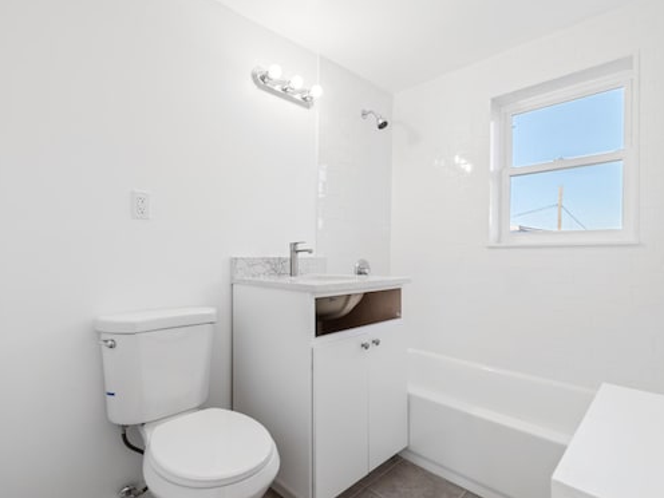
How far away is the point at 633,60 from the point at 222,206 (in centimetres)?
211

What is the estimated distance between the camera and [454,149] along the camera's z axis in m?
2.45

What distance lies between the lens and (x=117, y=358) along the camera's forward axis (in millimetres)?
1183

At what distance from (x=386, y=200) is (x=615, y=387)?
5.75 feet

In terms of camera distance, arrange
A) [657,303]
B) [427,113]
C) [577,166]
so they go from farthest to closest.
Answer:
[427,113] > [577,166] > [657,303]

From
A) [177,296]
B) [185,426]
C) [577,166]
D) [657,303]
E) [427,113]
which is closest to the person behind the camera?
[185,426]

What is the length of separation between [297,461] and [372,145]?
203 cm

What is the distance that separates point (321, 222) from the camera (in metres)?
2.19

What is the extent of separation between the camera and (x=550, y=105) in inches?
88.8

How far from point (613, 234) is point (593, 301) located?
37cm

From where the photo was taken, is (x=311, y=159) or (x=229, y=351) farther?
(x=311, y=159)

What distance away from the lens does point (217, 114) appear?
167cm

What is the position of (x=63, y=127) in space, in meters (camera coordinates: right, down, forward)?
(-0.99, -0.44, 1.20)

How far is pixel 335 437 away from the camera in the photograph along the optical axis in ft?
4.68

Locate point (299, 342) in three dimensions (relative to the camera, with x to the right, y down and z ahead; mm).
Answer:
(-139, 373, 1382)

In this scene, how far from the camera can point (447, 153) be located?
248 cm

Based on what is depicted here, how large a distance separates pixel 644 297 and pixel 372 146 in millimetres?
1706

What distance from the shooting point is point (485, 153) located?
2324 mm

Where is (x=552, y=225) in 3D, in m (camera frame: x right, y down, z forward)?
(1.27, -0.13, 2.21)

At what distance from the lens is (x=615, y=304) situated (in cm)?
190

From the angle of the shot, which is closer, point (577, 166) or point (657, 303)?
point (657, 303)

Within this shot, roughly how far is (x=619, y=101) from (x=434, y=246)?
1.20 meters

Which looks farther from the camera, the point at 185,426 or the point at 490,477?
the point at 490,477
